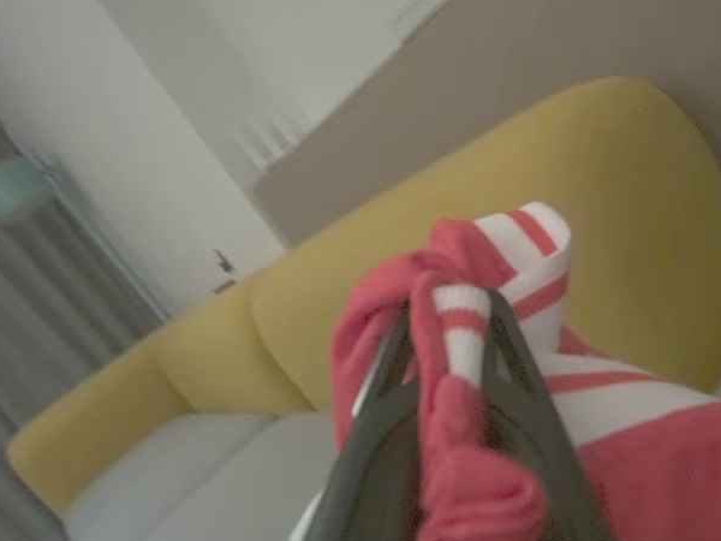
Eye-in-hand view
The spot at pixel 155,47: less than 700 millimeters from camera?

No.

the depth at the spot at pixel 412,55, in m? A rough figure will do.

1.09 meters.

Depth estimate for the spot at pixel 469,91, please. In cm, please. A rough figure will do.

104 centimeters.

